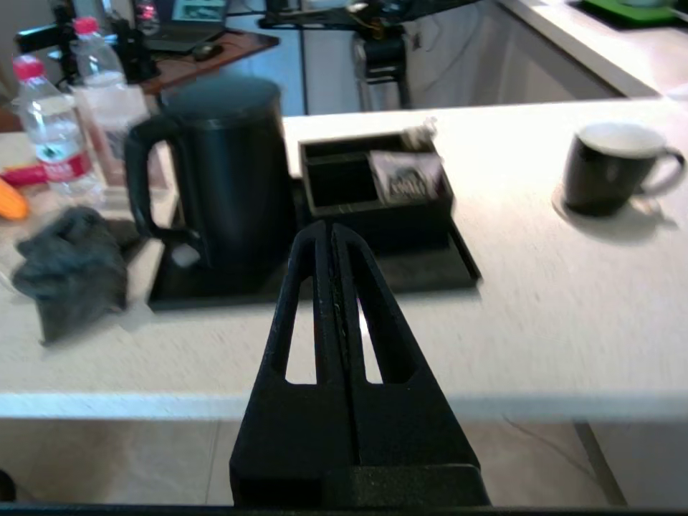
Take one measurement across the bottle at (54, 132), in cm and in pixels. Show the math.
Real size ≈ 6.0 cm
Edges: (32, 141), (77, 123)
Size in the image = √((77 - 32)² + (141 - 123)²) = 48 px
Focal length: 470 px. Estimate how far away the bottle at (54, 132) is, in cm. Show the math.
Depth = focal length · real size / size in the image = 470 · 6.0 / 48 = 58.8 cm
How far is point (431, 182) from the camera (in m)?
0.54
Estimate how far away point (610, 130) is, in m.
0.54
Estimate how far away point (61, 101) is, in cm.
58.8
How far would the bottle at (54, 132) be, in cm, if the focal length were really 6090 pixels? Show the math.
Depth = focal length · real size / size in the image = 6090 · 6.0 / 48 = 761.2 cm
